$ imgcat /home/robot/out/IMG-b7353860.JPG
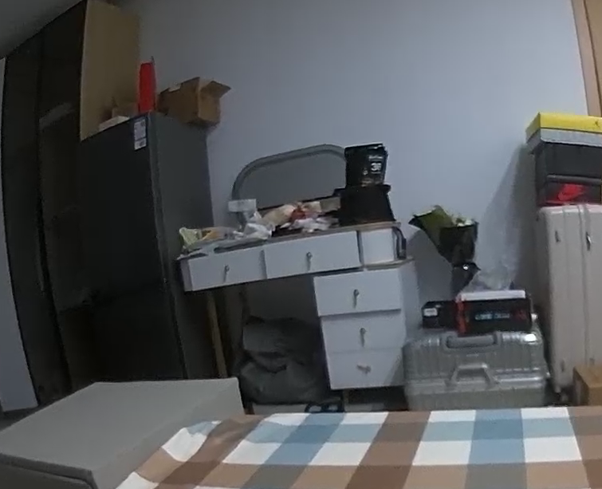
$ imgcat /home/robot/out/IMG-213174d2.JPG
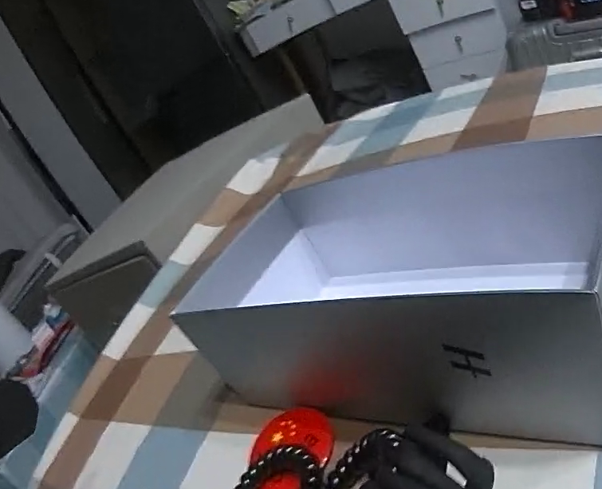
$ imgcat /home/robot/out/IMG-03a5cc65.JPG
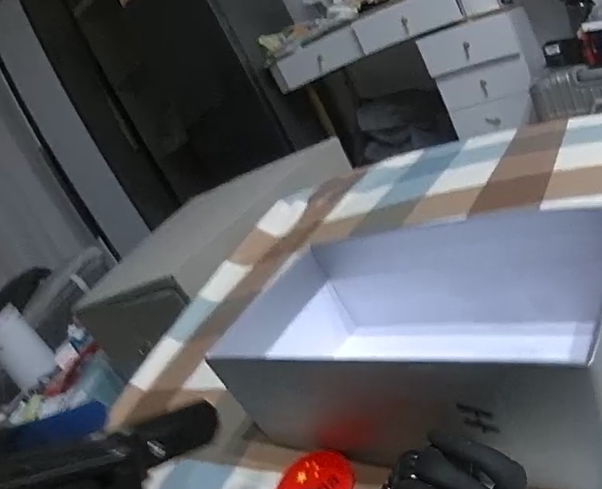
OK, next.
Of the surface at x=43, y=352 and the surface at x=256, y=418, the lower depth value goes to the surface at x=256, y=418.
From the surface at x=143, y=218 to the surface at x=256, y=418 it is 2.95 m.
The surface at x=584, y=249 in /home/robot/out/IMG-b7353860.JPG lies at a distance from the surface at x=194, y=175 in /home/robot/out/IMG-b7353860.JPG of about 1.83 m.
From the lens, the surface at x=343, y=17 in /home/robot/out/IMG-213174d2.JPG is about 2.10 m away.
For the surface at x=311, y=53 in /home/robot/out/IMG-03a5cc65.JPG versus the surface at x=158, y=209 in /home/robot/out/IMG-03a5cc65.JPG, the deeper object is the surface at x=158, y=209 in /home/robot/out/IMG-03a5cc65.JPG.
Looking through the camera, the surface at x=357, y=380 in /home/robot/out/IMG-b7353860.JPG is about 1.89 m away.
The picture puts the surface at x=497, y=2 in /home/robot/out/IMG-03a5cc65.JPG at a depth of 1.48 m.
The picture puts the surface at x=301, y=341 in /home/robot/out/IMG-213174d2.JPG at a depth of 0.17 m.
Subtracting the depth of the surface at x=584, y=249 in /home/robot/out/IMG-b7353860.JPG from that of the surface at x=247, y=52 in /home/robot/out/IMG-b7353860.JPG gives 1.03 m.
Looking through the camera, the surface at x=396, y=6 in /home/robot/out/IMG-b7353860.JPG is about 2.24 m away.
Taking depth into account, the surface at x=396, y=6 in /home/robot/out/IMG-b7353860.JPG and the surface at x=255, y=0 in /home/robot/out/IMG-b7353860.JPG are 0.78 m apart.
